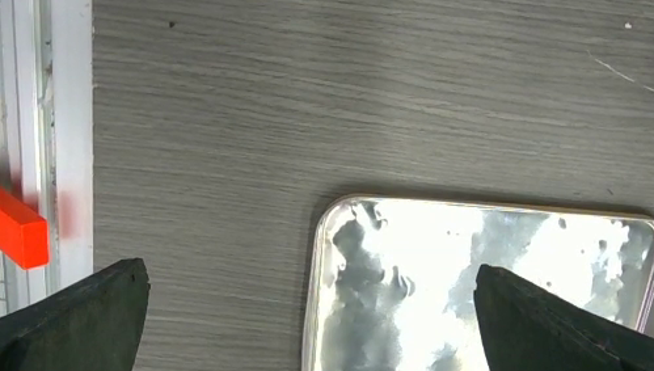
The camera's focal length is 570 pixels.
<question>I'd like the distance from the camera to the surface at (16, 68). (in cm) Number only.</question>
<answer>28.8</answer>
<question>How far back from the lens is the surface at (195, 359)? (in cm) Number only.</question>
<answer>31.3</answer>
<question>I wonder if the surface at (273, 325) is further away from the camera than the surface at (286, 21).</question>
<answer>yes</answer>
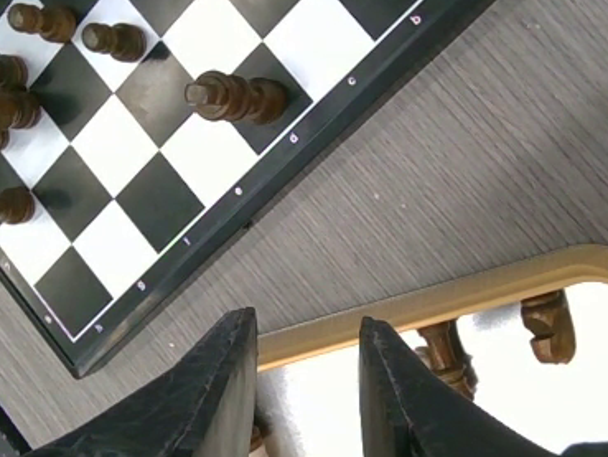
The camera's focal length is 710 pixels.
<question>I'd like the distance from the camera to the surface at (173, 5). (in cm) Number only.</question>
<answer>28.9</answer>
<question>How far back from the lens is the surface at (299, 177)? (in cm) Number only.</question>
<answer>30.0</answer>
<question>I wonder if the surface at (511, 18) is further away from the camera than the surface at (20, 264).</question>
<answer>no</answer>
